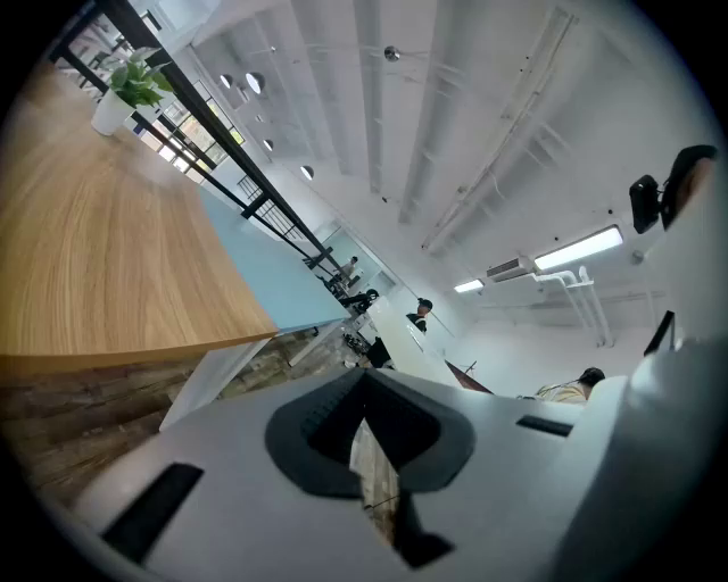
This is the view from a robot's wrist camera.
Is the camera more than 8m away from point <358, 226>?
No.
